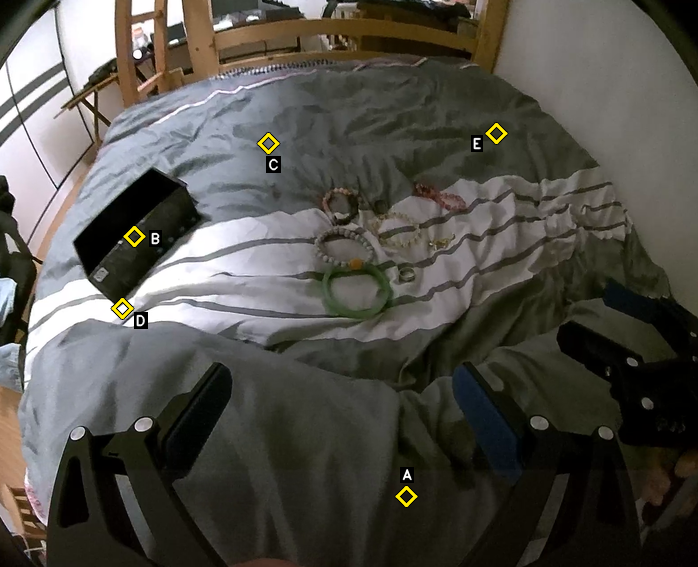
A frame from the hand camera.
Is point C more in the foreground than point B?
no
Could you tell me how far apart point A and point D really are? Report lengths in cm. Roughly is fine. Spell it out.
thirty-three centimetres
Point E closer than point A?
no
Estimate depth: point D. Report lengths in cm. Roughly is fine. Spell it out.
twenty-four centimetres
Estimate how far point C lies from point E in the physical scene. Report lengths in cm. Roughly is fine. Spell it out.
forty-nine centimetres
